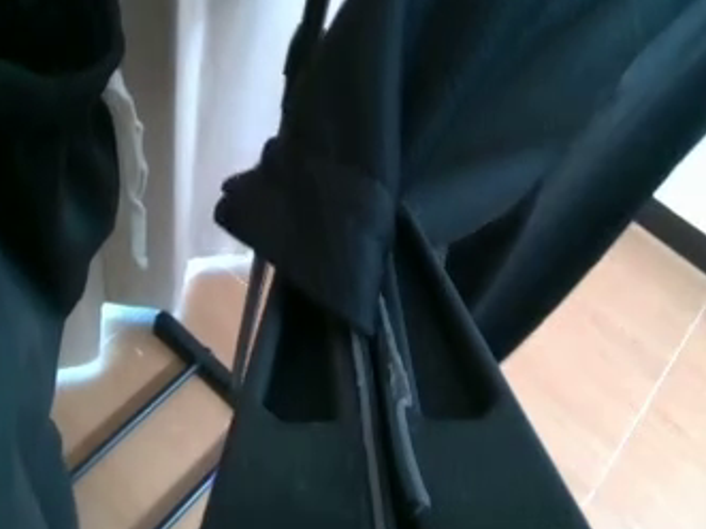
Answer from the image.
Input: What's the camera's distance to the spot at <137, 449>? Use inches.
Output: It's 46.5 inches away.
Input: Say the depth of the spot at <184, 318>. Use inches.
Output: 52.1 inches, roughly.
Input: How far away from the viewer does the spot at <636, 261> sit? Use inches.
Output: 65.9 inches or so.
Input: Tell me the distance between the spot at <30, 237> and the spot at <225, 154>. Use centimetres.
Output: ~78.5 centimetres
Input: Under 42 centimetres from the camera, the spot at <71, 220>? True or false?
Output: True
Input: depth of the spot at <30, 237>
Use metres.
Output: I'd say 0.279 metres.
